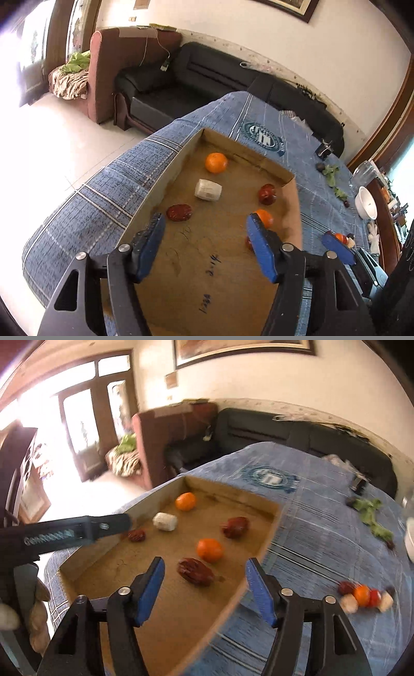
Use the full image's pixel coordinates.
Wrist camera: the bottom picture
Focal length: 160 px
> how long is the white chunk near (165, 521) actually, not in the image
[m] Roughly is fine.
0.04
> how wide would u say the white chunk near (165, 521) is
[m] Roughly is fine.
0.03
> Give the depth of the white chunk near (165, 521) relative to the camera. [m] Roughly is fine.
0.23
